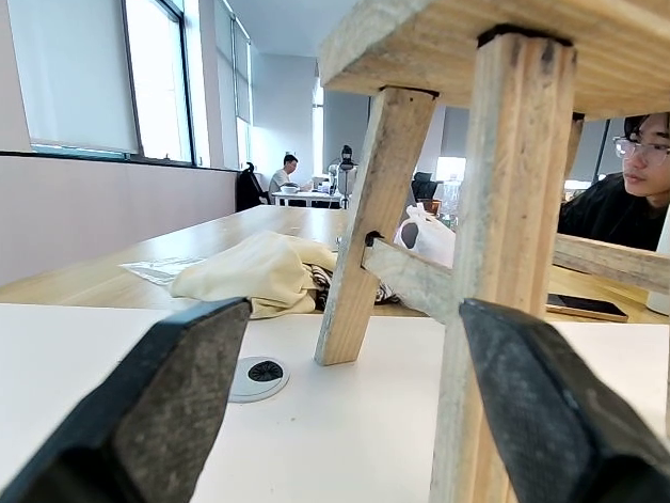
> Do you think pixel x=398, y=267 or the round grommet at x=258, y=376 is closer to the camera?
Pixel x=398, y=267.
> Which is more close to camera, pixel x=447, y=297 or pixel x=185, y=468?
Pixel x=185, y=468.
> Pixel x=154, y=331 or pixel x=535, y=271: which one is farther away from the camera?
Pixel x=535, y=271.
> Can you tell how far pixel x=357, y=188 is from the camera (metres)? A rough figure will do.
0.22 m.
